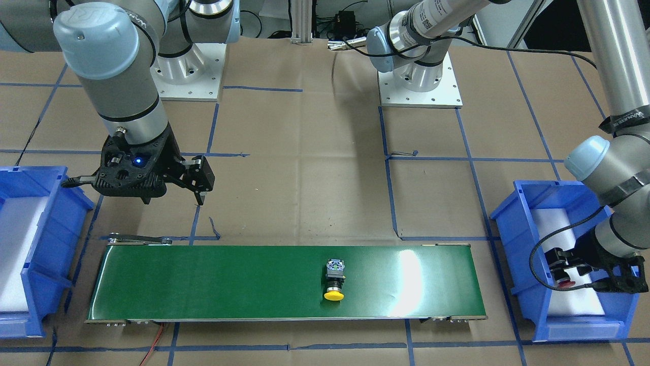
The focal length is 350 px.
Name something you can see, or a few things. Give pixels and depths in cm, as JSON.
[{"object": "red black wire pair", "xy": [162, 326], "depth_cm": 73.6}, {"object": "aluminium frame post", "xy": [301, 10], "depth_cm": 108.9}]
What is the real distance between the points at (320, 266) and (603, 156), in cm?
54.8
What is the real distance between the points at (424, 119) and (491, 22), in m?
2.064
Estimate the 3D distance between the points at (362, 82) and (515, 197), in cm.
57.0
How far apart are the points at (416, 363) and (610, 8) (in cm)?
73.6
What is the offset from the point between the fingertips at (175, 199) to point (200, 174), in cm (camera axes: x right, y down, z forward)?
6.9, -4.2, -7.2
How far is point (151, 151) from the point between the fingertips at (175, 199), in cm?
17.1
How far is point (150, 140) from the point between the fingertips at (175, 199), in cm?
17.5
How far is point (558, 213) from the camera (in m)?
0.881
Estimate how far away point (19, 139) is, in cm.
95.2
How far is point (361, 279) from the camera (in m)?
0.743
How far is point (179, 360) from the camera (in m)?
0.713
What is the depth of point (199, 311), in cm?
69.4
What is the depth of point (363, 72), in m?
1.135
